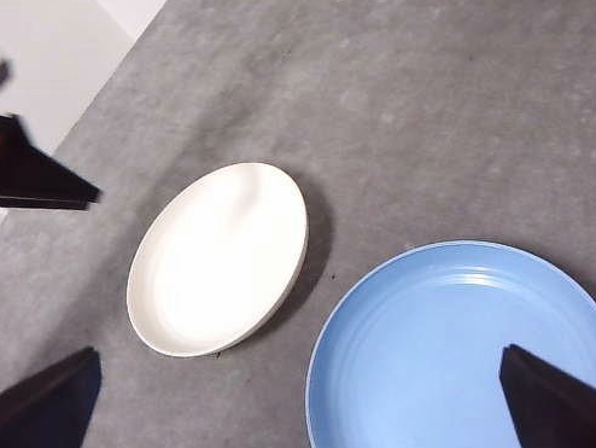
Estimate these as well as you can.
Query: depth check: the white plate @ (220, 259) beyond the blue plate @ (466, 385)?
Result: yes
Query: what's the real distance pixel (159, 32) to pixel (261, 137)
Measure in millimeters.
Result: ~365 millimeters
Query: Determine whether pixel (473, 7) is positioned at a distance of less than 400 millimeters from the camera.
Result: no
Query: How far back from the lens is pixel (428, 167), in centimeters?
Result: ~46.4 centimeters
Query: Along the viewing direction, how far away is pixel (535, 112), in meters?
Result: ~0.442 meters
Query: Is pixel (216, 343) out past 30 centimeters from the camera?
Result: yes
